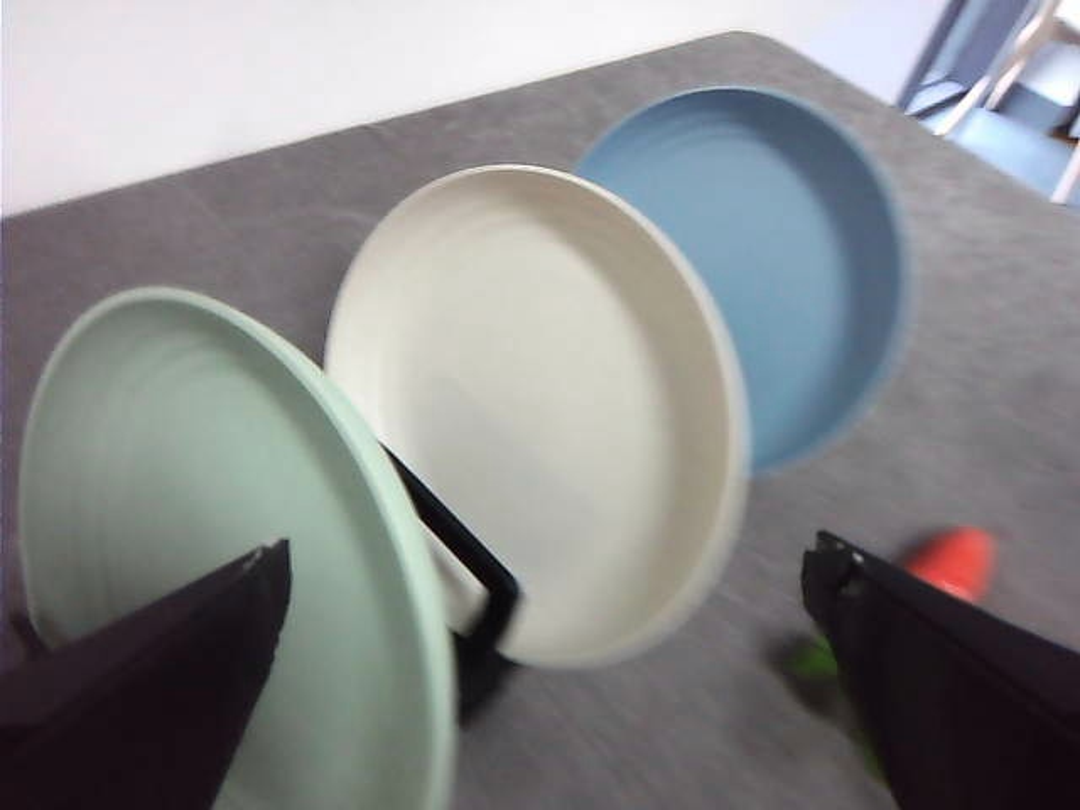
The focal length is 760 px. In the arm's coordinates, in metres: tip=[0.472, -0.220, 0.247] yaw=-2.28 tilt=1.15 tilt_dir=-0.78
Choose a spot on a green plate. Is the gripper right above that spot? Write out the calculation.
Green plate: at (189, 439)
Spot straight below the gripper: below the image
Error right in the image ~ -0.109 m
Error up in the image ~ 0.102 m
Image right, in the arm's axes = (cos(yaw), sin(yaw)) = (cos(-2.28), sin(-2.28)) = (-0.651, -0.759)
Image up, in the arm's axes = (-sin(yaw), cos(yaw)) = (0.759, -0.651)
Move = error right * image right + error up * image up = -0.109 * (-0.651, -0.759) + 0.102 * (0.759, -0.651) = (0.148, 0.016) m
New position = tip + move = (0.472, -0.220) + (0.148, 0.016) = (0.620, -0.204) m
Distance to move = sqrt(0.148**2 + 0.016**2) = 0.149 m
Lined up (within 0.02 m)? 0.149 >= 0.02, so no
